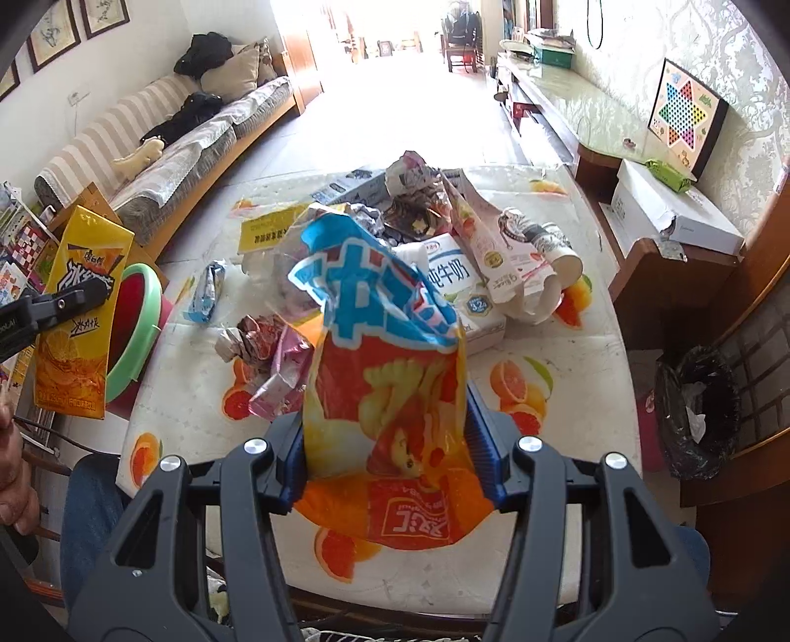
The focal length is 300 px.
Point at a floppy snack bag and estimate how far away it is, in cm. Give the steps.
Location: (390, 473)
Endpoints: (307, 383), (465, 378)
Size in the image = √((465 - 307)² + (383 - 378)²) = 158 px
Real size ≈ 4.6 cm
Distance = focal length · real size / size in the image = 300 · 4.6 / 158 = 8.7 cm
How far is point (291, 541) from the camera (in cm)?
17.7
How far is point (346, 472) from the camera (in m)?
0.083
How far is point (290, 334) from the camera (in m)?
0.222
